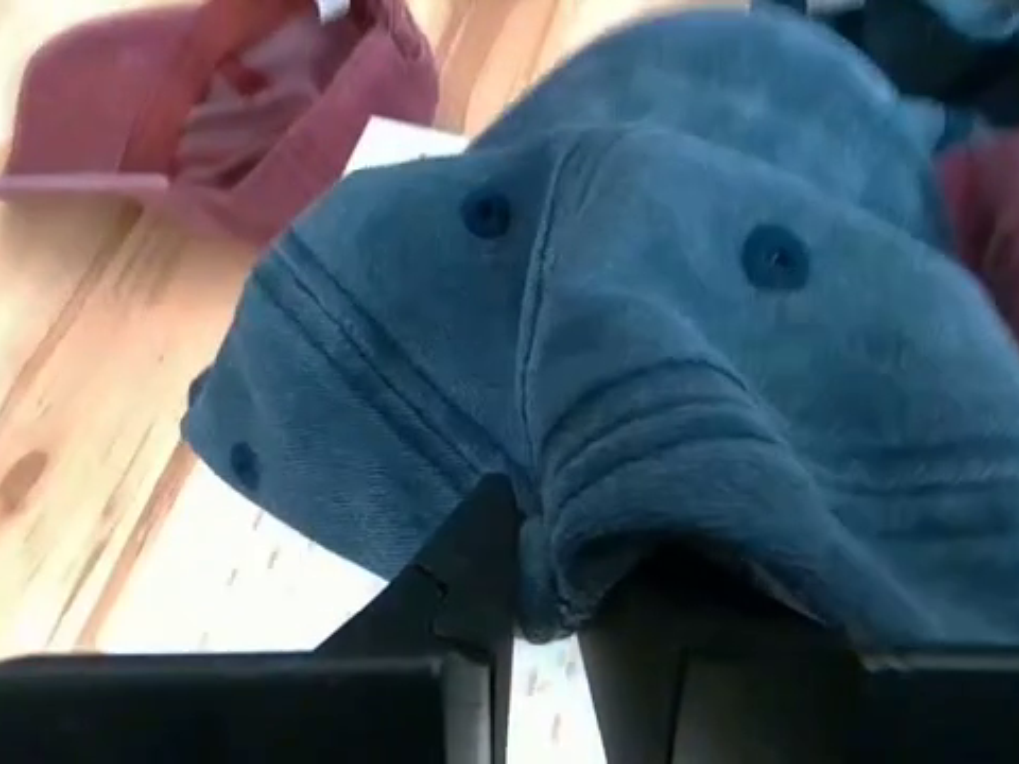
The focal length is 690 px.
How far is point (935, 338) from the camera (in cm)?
9.3
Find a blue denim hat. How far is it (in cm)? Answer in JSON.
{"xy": [642, 308], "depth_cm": 8.9}
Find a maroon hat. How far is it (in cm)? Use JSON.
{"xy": [198, 107], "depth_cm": 42.0}
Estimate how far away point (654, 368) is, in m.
0.09
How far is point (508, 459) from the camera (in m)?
0.11
